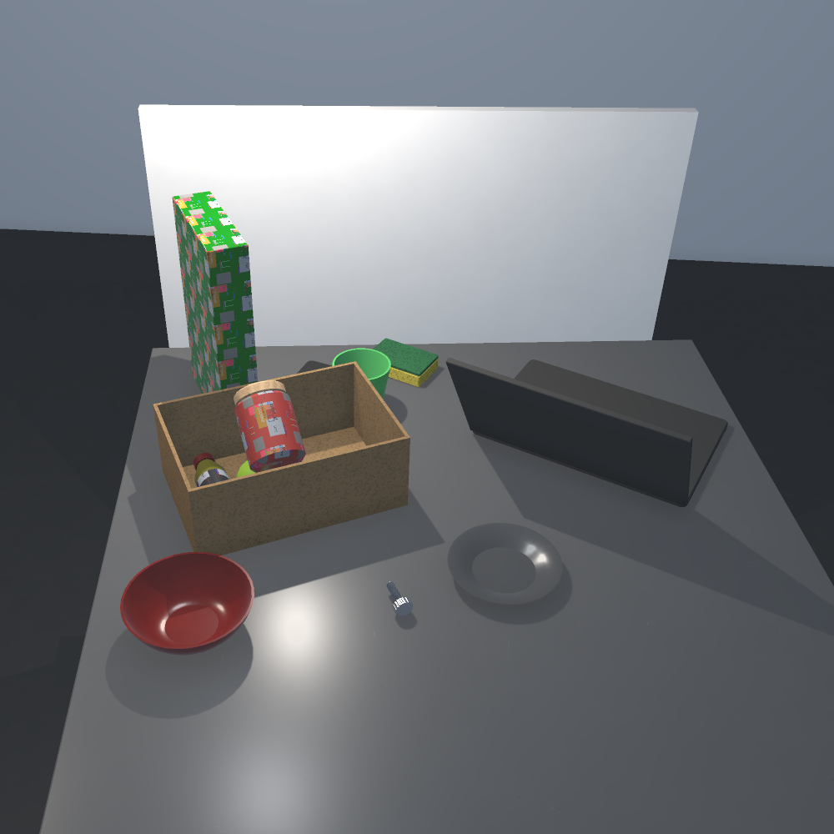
the laptop seen at column 591, row 427 distance to camera	1.33 m
the box seen at column 215, row 293 depth from viewpoint	1.37 m
which farther pixel column 751, row 308 vs the bowl seen at column 187, row 602	pixel column 751, row 308
